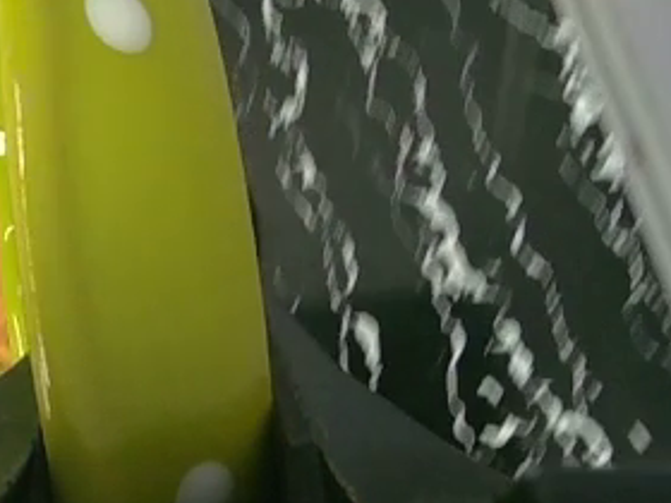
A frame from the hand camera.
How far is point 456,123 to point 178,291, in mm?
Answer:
459
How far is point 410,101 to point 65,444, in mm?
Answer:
474
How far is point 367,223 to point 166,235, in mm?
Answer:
432
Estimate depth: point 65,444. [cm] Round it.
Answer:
8
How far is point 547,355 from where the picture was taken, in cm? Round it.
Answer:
49
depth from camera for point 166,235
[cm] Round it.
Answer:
9
